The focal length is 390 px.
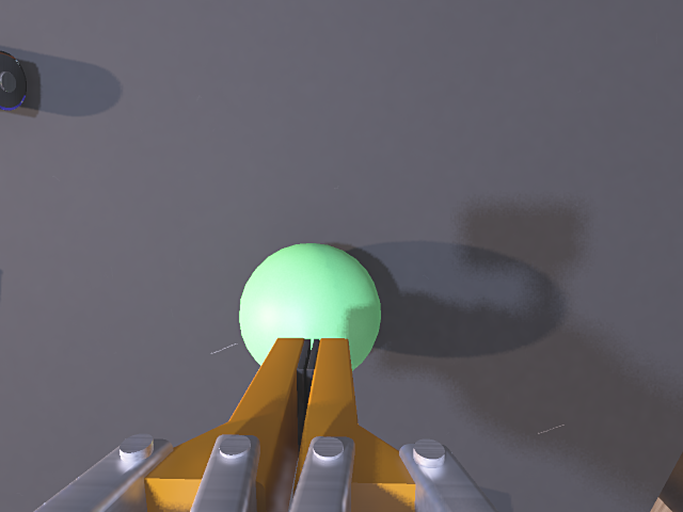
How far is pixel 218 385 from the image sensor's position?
23.4 centimetres

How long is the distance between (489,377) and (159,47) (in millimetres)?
252

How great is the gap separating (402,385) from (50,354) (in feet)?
0.679

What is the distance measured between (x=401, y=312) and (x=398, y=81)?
0.123 meters

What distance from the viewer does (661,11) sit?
7.53 inches

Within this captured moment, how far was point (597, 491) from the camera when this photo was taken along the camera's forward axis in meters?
0.253

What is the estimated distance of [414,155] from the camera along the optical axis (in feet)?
0.674

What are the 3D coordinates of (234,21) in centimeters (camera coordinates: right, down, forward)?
(-5.2, -11.4, 19.1)

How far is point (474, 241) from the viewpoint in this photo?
21.6cm

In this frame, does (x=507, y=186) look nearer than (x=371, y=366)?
Yes

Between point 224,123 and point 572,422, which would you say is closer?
point 224,123

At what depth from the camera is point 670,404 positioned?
23.9cm

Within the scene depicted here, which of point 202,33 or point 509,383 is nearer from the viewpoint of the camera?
point 202,33

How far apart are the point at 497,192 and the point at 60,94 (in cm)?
23.0

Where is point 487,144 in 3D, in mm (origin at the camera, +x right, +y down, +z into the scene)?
(76, -58, 205)

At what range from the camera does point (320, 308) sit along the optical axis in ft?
0.514

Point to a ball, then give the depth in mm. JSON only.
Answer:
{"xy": [310, 301], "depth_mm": 157}

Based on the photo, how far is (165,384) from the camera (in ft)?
0.767
